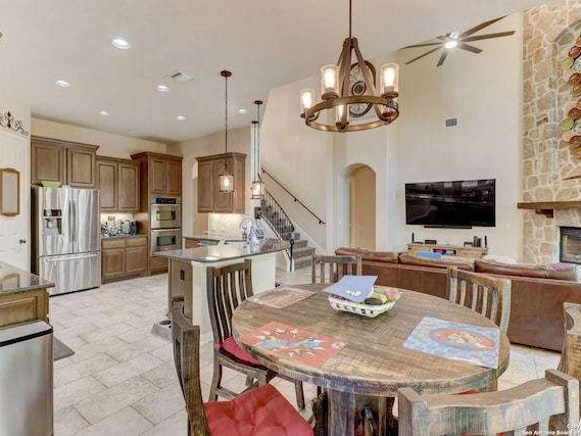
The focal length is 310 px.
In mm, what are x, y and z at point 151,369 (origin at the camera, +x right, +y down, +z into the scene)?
(-1258, 1367, 2799)

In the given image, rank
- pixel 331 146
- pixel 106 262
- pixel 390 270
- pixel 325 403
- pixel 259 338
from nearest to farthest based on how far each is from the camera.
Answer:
pixel 259 338 → pixel 325 403 → pixel 390 270 → pixel 106 262 → pixel 331 146

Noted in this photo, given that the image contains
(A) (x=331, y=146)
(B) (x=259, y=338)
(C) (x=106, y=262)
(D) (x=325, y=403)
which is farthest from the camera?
(A) (x=331, y=146)

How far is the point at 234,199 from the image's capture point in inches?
247

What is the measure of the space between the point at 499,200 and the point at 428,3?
515 cm

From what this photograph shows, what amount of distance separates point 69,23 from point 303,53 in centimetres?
223

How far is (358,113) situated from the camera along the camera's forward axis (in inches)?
298

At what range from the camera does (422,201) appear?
23.5ft

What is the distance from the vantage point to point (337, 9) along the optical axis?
2640mm

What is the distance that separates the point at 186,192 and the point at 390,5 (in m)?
5.77

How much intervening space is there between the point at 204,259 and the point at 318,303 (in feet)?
5.36

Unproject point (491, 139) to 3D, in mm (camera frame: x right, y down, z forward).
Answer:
(4097, -1604, 6489)

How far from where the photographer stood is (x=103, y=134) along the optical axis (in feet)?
21.6

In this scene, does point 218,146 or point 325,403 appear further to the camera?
point 218,146

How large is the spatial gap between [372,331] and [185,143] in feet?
22.9

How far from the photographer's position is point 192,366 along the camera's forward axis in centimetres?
106

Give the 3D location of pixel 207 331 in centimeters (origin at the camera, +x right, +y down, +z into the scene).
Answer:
(-92, 126, 345)

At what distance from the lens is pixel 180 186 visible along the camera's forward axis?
23.8 ft

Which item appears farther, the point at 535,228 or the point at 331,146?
the point at 331,146

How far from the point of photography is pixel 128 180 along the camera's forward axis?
21.7ft

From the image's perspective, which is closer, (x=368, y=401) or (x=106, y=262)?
(x=368, y=401)

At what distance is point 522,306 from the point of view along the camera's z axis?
3179 mm

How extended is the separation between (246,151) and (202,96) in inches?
69.8
